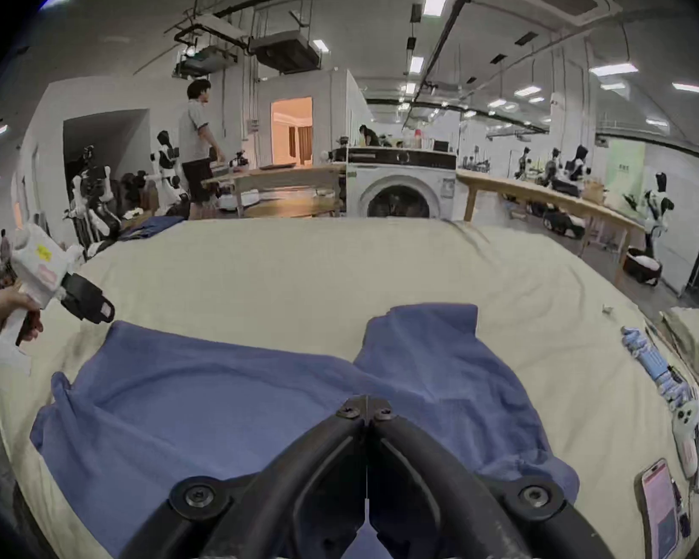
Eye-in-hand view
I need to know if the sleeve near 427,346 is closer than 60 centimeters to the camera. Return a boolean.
True
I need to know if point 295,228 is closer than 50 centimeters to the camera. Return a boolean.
False
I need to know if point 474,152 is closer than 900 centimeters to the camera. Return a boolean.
True
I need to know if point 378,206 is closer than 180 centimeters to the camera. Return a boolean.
True
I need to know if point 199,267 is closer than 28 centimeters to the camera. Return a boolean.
False
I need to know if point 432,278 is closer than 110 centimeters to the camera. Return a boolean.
True
